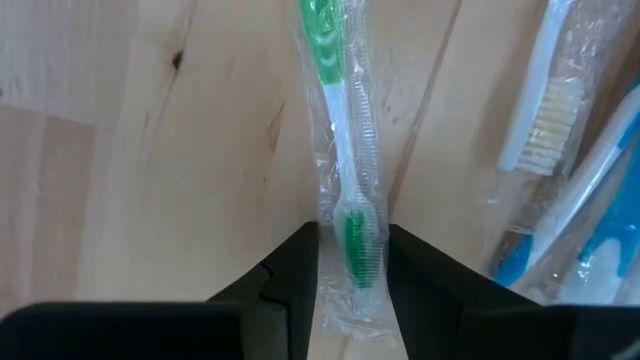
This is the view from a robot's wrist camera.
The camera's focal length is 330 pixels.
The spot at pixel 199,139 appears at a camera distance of 9.4 cm.
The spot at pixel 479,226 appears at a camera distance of 11.0 cm.
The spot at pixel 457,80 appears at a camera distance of 9.8 cm.
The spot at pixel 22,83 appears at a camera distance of 8.5 cm.
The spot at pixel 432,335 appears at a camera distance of 6.9 cm.
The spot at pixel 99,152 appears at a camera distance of 9.2 cm.
